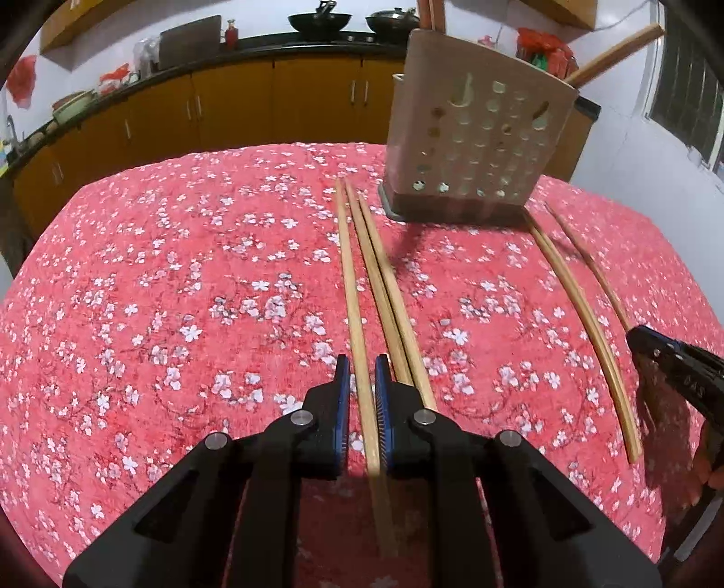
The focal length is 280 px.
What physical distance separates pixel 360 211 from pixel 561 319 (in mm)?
174

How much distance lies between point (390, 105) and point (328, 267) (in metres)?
1.268

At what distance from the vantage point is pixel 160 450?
3.58 inches

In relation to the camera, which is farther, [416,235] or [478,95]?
[416,235]

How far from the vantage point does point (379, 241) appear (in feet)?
0.614

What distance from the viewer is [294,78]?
3.007ft

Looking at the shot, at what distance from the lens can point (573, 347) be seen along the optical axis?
0.148 m

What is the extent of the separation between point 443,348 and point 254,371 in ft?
0.319

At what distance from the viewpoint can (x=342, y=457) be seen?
0.206ft

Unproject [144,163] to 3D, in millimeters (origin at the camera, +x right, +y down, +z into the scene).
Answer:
(-1142, -684, 1017)

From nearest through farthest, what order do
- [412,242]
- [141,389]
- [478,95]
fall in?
[141,389], [478,95], [412,242]

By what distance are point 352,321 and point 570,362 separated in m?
0.144

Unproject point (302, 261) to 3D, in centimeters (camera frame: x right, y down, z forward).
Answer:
(-3.7, -2.1, 17.5)

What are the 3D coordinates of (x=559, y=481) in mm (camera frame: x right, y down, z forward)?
(48, 45, 43)

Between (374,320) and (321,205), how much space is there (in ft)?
0.379

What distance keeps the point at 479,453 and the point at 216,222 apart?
22.3 cm

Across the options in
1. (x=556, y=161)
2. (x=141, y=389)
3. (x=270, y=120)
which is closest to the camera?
(x=141, y=389)

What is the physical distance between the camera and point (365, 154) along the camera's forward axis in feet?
0.939

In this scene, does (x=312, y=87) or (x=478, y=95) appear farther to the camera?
(x=312, y=87)

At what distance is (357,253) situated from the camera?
185 mm

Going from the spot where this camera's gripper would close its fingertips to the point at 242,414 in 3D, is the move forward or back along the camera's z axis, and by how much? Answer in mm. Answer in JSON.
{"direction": "back", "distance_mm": 20}

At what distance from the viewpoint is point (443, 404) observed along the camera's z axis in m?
0.123

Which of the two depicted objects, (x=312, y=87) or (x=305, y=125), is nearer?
(x=312, y=87)

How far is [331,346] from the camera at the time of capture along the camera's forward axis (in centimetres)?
13.9

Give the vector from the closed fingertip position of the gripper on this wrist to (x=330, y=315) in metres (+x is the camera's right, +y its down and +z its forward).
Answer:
(-0.016, -0.023, 0.020)

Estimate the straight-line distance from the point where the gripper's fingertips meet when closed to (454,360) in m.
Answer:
0.050

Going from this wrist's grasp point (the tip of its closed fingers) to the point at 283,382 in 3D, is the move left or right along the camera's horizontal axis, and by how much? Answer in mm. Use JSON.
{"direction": "left", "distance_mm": 37}
